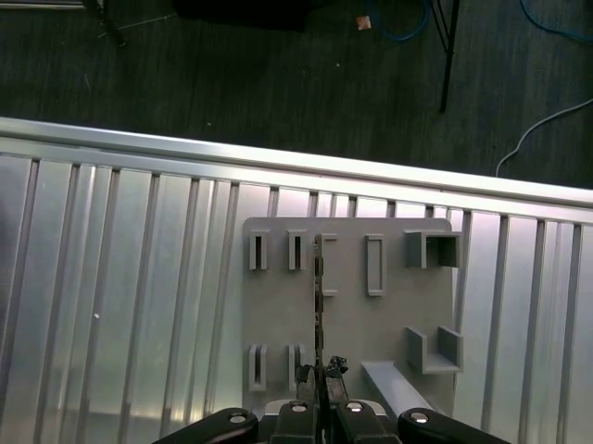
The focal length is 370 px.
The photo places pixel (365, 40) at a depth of 120.2 cm.
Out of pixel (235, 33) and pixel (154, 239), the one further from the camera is pixel (235, 33).
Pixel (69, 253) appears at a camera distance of 35.3 cm.
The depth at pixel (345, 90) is 118.8 cm.
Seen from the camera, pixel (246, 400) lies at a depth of 34.9 cm.
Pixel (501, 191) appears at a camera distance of 37.4 cm.
